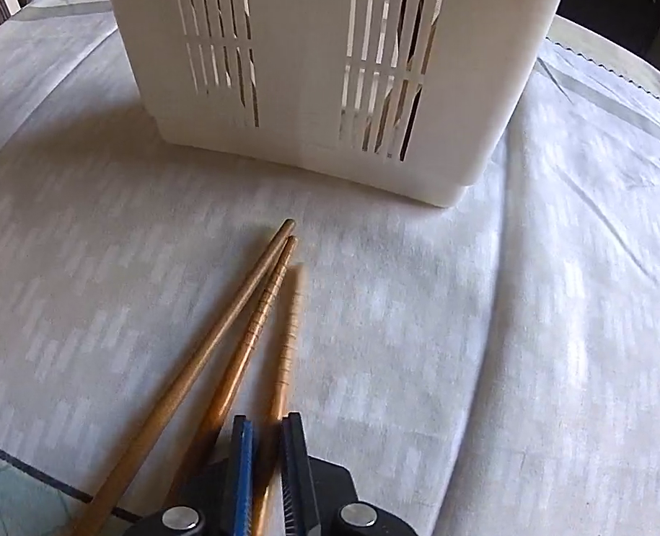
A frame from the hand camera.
### Would the blurred chopstick at (x=284, y=346) be more than 30 centimeters from the camera in this shot?
no

### Need to know if the surface at (x=444, y=490) is further from the camera than the surface at (x=318, y=164).
no

### Quick one: the surface at (x=54, y=98) nearer the lens than the surface at (x=562, y=469)?
no

### The surface at (x=535, y=93) — depth, in cm? Just the number.
22.8

### How much distance separates the camera from the surface at (x=5, y=500), in cm? Just the number.
10.1

### How much is the distance from the blurred chopstick at (x=284, y=346) to the surface at (x=464, y=404), in cm? Just the number.
6.1

